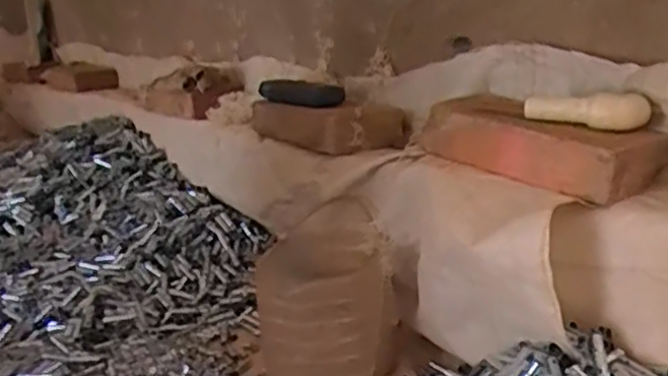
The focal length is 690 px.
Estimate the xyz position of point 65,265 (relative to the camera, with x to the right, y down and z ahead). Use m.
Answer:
(-0.459, 0.133, 1.175)

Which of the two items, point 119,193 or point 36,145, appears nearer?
point 119,193

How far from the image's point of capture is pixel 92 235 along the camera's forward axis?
1.24 m

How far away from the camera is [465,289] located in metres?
0.72

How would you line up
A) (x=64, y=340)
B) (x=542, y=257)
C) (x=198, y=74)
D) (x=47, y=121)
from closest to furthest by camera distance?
(x=542, y=257)
(x=64, y=340)
(x=198, y=74)
(x=47, y=121)

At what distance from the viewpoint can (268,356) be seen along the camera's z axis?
0.84 meters

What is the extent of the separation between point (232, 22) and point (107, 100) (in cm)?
44.5

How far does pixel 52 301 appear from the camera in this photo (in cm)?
103.8

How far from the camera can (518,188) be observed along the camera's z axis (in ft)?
2.26

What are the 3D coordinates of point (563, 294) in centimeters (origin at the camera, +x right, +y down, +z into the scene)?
(22.4, 10.3, 66.8)

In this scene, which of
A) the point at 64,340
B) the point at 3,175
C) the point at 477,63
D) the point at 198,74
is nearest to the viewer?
the point at 477,63

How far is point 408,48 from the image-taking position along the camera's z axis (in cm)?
95.1

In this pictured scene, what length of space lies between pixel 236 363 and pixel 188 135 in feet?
1.74

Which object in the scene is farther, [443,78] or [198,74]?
[198,74]

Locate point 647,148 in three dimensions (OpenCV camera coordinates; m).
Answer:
(0.297, -0.037, 0.651)

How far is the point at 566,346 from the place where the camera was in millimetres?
629

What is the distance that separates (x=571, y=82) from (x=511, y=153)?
0.399ft

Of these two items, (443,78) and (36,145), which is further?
(36,145)

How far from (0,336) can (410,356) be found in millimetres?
583

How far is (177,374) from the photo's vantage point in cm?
82.8

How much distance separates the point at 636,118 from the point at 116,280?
80.8 cm

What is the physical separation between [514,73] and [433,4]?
151 mm

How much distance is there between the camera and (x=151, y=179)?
4.393 feet
